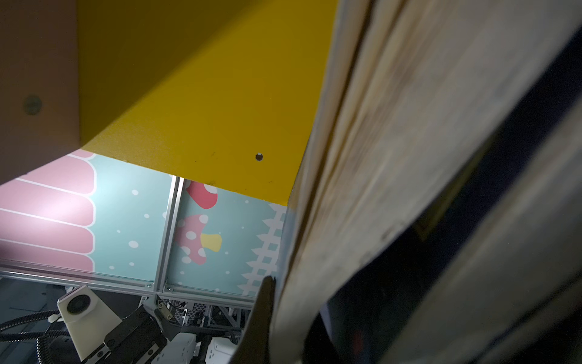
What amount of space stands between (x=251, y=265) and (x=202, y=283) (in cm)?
19.0

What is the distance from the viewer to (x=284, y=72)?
5.58 inches

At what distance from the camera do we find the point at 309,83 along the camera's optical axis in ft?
0.48

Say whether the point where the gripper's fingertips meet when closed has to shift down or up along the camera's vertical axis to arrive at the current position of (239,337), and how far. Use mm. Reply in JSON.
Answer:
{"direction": "down", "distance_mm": 393}

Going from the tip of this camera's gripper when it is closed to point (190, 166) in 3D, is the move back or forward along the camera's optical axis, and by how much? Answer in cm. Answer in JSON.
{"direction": "forward", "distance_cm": 6.8}

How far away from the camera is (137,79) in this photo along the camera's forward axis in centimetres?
13.4

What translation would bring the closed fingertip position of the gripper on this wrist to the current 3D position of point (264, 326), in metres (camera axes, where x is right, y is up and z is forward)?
(-0.006, 0.003, -0.026)

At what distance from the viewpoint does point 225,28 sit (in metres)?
0.13

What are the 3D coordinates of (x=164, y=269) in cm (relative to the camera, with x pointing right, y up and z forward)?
(-39.6, -29.0, 66.1)

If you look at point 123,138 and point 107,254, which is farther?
point 107,254

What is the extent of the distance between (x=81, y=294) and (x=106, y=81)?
0.32 m

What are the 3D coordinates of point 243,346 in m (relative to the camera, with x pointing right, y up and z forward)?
(-0.013, -0.048, 0.060)

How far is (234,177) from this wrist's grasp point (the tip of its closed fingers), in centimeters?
9.9

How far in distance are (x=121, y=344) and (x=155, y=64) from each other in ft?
1.17

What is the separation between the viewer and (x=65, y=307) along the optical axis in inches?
10.71

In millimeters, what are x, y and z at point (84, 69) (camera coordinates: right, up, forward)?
(-128, 62, 128)

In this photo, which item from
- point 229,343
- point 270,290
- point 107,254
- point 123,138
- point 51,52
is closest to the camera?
point 270,290

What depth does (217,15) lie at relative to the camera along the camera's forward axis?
125 mm

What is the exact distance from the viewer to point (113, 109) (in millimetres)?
139

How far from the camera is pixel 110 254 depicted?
645mm

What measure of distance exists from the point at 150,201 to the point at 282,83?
23.74 inches

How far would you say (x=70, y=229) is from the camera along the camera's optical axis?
59.3cm

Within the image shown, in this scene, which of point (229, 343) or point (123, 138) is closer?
point (123, 138)

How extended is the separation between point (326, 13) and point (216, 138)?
4.30 inches

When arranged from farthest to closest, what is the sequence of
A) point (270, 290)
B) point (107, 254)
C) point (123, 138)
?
point (107, 254)
point (123, 138)
point (270, 290)

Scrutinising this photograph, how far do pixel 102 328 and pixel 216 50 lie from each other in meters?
0.39

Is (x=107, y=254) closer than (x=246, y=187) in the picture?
No
